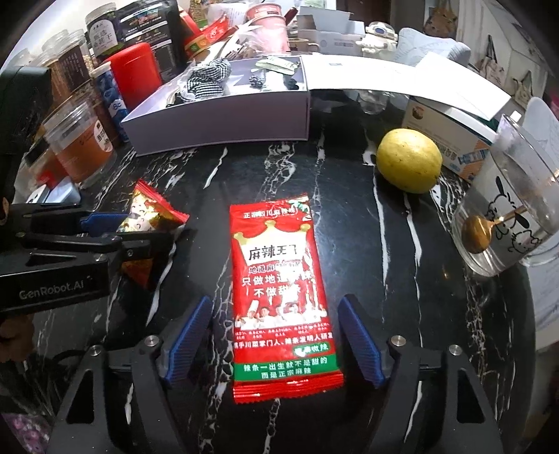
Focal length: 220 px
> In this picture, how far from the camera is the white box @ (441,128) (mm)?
Approx. 159mm
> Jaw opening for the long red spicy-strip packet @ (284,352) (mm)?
Approx. 52mm
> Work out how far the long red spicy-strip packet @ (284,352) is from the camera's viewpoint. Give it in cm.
Approx. 10.0cm
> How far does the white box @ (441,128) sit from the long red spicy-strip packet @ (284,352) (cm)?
Approx. 25.9cm
